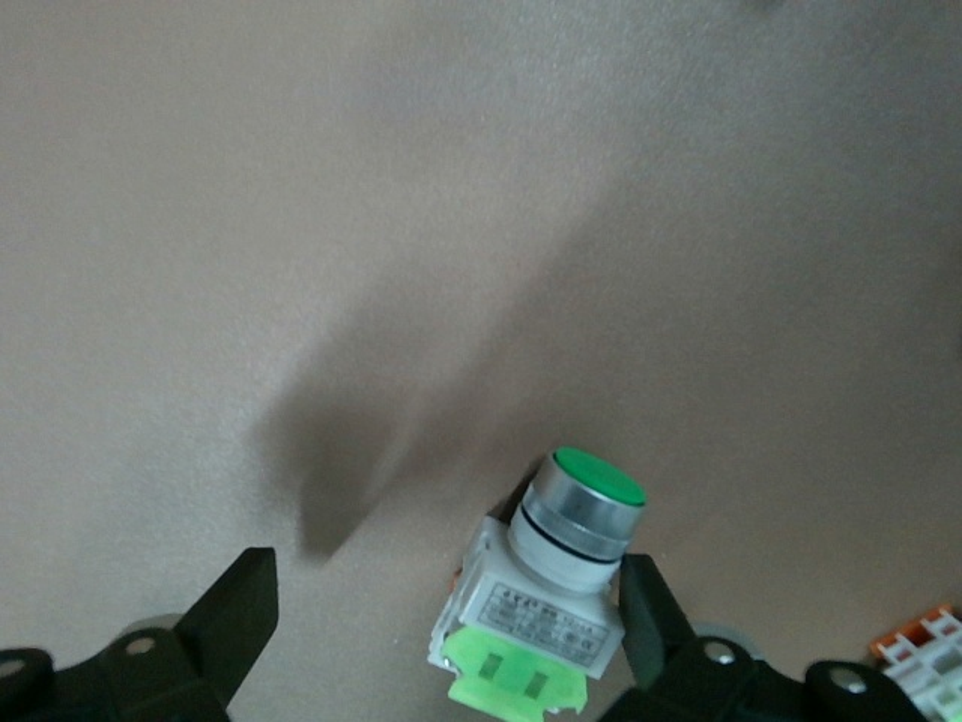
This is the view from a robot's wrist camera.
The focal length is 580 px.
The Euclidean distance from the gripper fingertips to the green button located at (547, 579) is 0.04 m.
